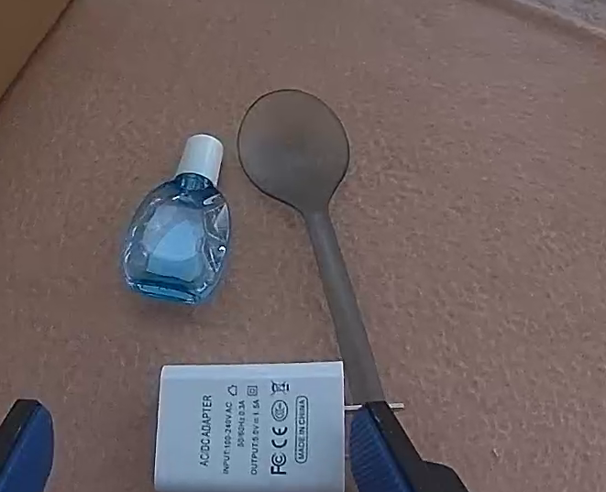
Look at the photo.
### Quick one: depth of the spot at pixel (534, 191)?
190 millimeters.

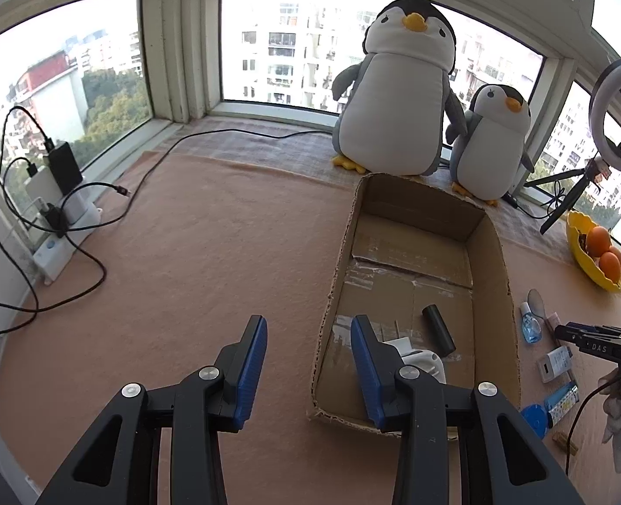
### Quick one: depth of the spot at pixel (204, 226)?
303 millimeters.

